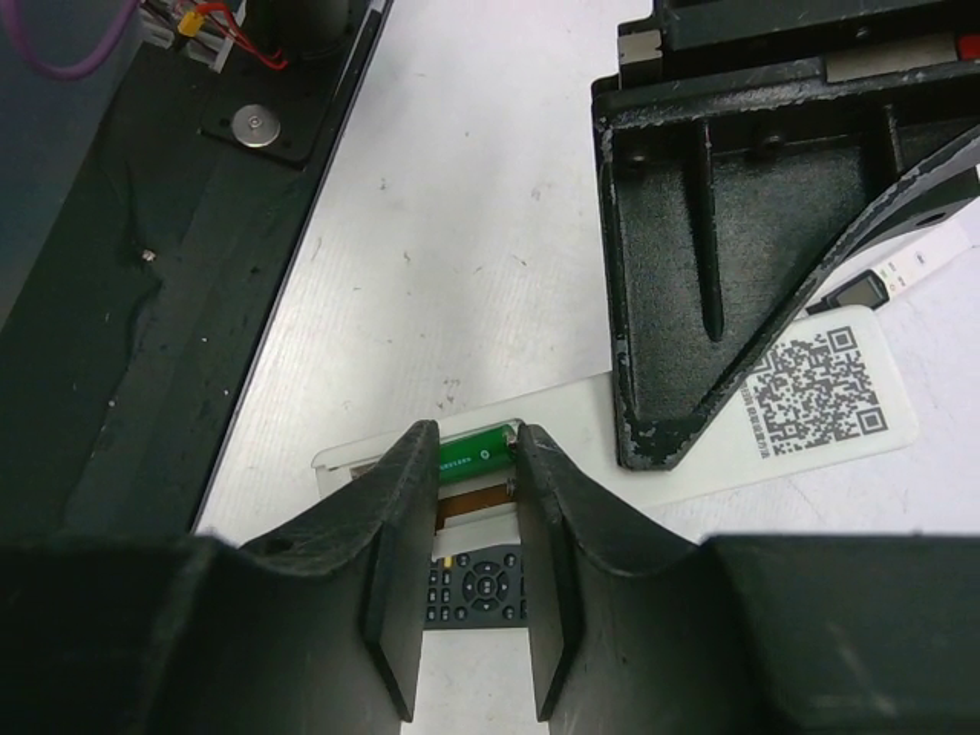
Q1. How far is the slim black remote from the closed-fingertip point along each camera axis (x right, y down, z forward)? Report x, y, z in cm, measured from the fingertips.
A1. (-0.4, 10.9, 19.4)

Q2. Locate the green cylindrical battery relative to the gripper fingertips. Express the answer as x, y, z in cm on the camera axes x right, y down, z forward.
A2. (-0.2, 0.5, 0.4)

